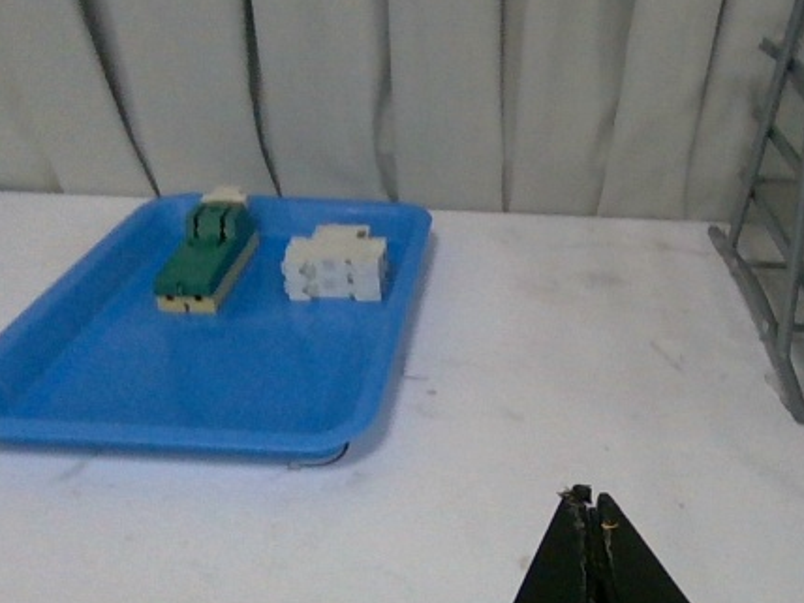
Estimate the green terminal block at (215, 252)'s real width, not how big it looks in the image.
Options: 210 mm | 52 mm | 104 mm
52 mm

